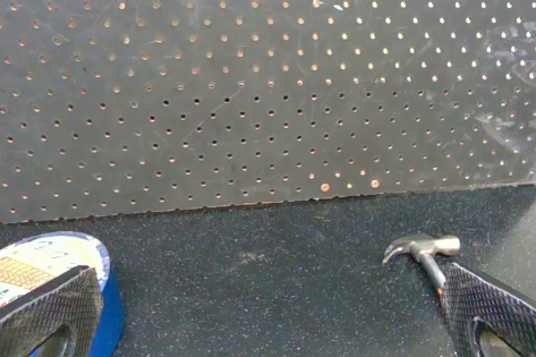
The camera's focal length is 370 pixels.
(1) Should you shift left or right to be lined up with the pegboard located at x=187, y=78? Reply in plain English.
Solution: The pegboard located at x=187, y=78 lies to the gripper's left.
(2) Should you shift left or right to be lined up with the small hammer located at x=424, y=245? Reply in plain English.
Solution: The small hammer located at x=424, y=245 lies to the gripper's right.
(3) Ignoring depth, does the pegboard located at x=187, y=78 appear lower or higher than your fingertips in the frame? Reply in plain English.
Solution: In the frame, the pegboard located at x=187, y=78 appears higher than the fingertips.
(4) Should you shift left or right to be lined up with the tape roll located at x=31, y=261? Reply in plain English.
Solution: The tape roll located at x=31, y=261 lies to the gripper's left.
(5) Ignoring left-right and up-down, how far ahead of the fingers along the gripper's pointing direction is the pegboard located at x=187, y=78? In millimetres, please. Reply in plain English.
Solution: Counting only the direction the gripper points, the pegboard located at x=187, y=78 is ahead of the jaw tips by 226 millimetres.
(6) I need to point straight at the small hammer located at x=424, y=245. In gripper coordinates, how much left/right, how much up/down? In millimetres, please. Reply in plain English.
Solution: The sideways and vertical offset from the gripper's axis to the small hammer located at x=424, y=245 is 120 millimetres to the right and 131 millimetres down.
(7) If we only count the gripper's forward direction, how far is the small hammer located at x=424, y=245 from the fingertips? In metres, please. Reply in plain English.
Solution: The along-axis distance from the fingertips to the small hammer located at x=424, y=245 works out to 0.158 metres.
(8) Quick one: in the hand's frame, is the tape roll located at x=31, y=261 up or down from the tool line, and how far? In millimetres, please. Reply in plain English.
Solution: The TCP, moving up or down in the tool frame to center on the tape roll located at x=31, y=261, needs to go 102 millimetres down.
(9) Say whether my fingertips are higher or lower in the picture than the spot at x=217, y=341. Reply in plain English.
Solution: In the picture, the fingertips appear higher than the spot at x=217, y=341.
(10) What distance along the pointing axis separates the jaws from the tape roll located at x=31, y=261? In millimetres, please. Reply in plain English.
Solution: In the gripper's forward direction, the gap from the tips to the tape roll located at x=31, y=261 measures 104 millimetres.
